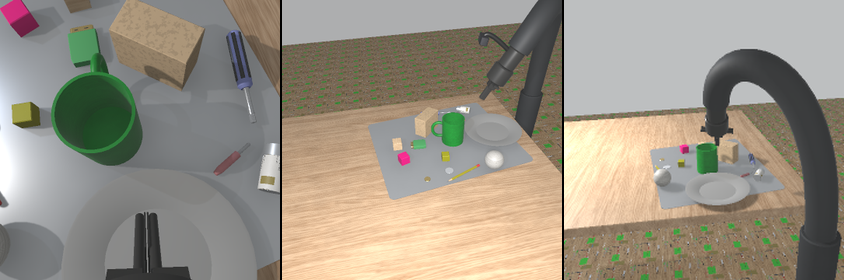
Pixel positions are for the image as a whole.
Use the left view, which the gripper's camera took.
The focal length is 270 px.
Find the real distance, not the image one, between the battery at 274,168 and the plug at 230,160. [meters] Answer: 0.044 meters or so.
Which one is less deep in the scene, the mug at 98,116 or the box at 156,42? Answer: Closer: the box
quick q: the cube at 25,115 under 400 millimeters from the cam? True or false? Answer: true
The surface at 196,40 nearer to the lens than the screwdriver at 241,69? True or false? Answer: true
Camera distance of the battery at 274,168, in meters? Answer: Roughly 0.273 meters from the viewpoint.
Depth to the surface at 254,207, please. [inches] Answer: Looks like 11.4 inches.
